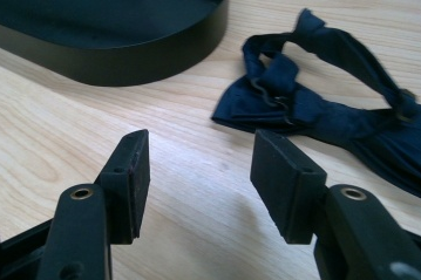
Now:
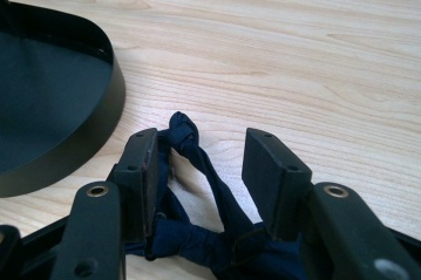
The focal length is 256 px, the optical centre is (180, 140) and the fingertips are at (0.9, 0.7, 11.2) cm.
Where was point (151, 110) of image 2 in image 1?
[255, 30]
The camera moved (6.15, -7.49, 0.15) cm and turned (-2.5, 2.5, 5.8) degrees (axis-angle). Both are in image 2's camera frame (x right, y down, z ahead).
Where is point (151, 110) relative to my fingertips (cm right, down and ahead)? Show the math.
In image 1: (255, 30)
Lens distortion: small
Without the rotation = (255, 30) rotated by (2.5, -2.5, -5.8) degrees = (232, 11)
Shift in y = 11 - 110 = -99 px
Pixels from centre = 11 - 140 = -129 px
Depth = (focal length * move down - pixels from centre * move ahead) / shift = (256 * (-7.49) - (-129) * 0.15) / (-99) = (-1917.44 - (-19.35)) / (-99) = -1898.09 / (-99) = 19.2 cm
Right of the camera = (x - centre x) * depth / focal length = (151 - 180) * 19.2 / 256 = -2.2 cm
Down from the camera = (y - centre y) * depth / focal length = (110 - 140) * 19.2 / 256 = -2.2 cm
From the fingertips = (right, down, depth) - fingertips = (-2.2, -2.2, 19.2) - (0.9, 0.7, 11.2) = (-3.1, -2.9, 8.0) cm
Between the fingers? no
